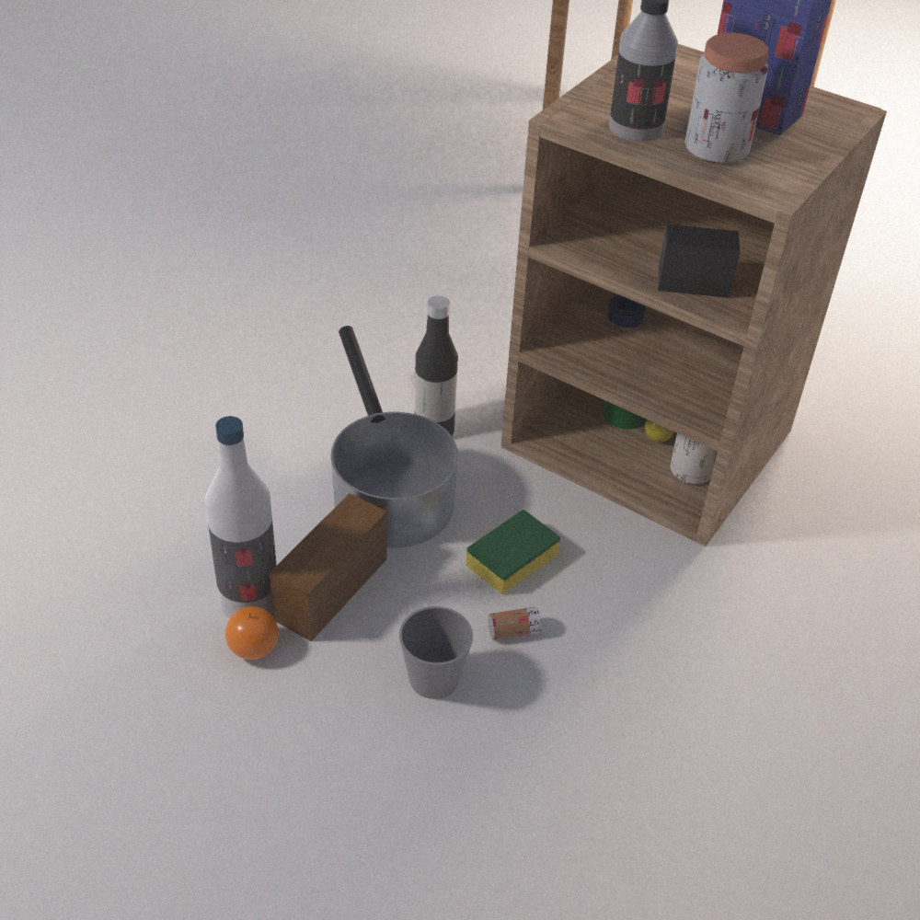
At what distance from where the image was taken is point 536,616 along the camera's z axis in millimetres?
1557

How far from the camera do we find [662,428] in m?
1.793

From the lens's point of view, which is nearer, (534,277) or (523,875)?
(523,875)

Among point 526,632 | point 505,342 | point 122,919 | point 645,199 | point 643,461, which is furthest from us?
point 505,342

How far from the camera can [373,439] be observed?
1749mm

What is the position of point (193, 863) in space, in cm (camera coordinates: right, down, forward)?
(-28.4, 43.0, 133.4)

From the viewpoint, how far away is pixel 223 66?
8.671 ft

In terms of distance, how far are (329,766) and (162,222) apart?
3.814 feet

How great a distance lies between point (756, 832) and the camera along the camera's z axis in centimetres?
138.8

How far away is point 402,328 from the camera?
2018 mm

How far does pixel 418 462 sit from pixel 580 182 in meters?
0.450

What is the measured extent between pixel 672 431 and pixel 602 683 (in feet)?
1.432

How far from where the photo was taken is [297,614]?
5.030 ft

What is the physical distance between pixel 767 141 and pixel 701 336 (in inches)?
13.59

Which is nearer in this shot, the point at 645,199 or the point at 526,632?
the point at 526,632

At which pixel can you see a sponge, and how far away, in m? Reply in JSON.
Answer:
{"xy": [512, 551], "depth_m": 1.631}

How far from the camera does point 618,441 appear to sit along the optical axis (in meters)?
1.821

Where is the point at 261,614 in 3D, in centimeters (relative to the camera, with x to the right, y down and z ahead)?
(-23.9, 18.6, 151.1)
